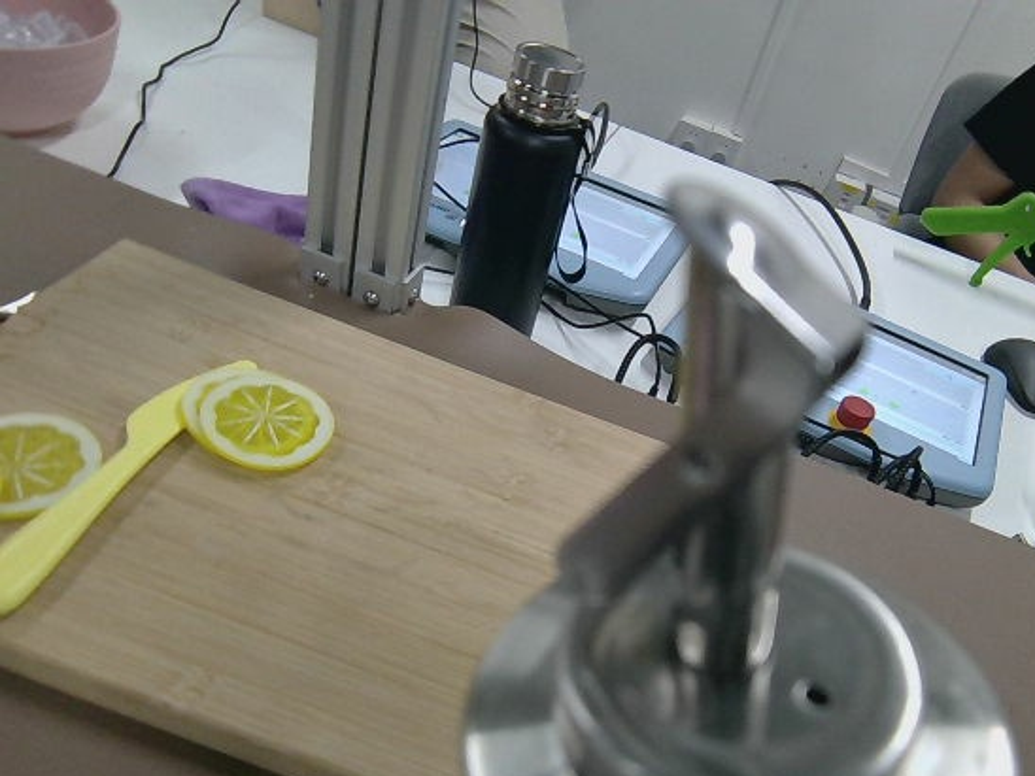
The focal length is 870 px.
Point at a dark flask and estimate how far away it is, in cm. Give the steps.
Pixel: (531, 146)
Endpoints: (474, 172), (569, 198)
Apparent size = sqrt((569 - 474)**2 + (198 - 172)**2) = 98 px
Real size ~ 6.9 cm
Distance from the camera = focal length * real size / apparent size = 870 * 6.9 / 98 = 61.3 cm
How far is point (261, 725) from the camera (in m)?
0.307
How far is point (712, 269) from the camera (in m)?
0.128
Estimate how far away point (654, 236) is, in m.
0.860
